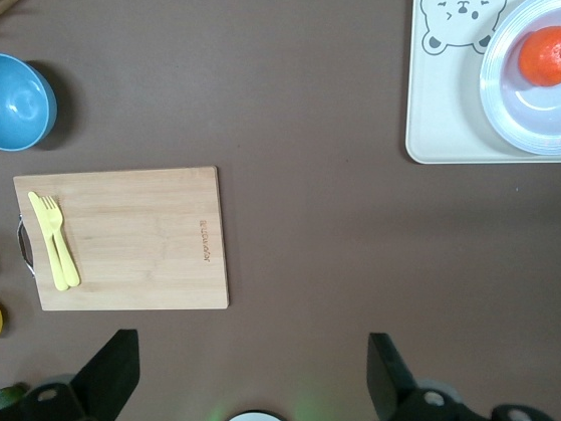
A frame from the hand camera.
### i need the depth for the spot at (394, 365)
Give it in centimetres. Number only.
12.4

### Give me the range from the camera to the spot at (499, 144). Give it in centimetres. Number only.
57.5

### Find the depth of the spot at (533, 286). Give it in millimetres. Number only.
628

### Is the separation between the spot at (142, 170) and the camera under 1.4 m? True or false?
true

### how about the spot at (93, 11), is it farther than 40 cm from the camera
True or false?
true

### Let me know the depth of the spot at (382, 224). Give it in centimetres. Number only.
61.6

